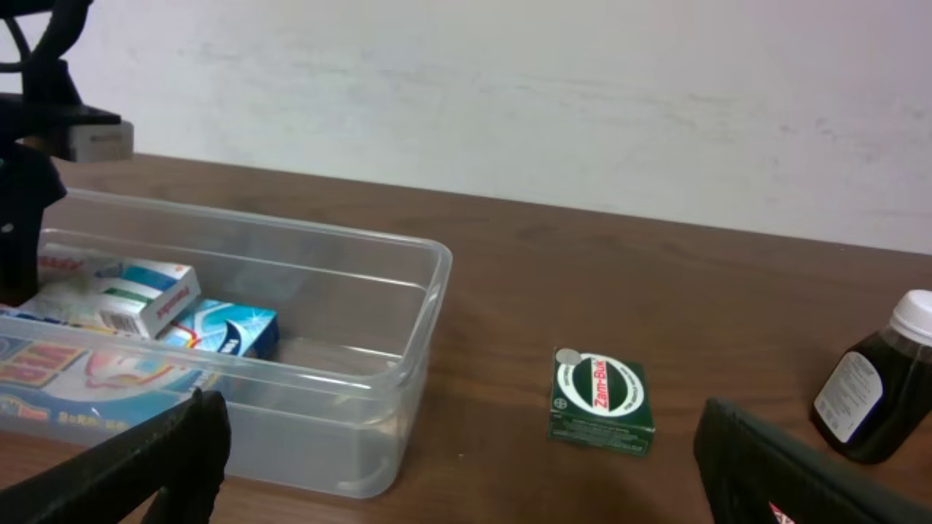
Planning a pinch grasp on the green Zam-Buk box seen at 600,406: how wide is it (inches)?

2.4 in

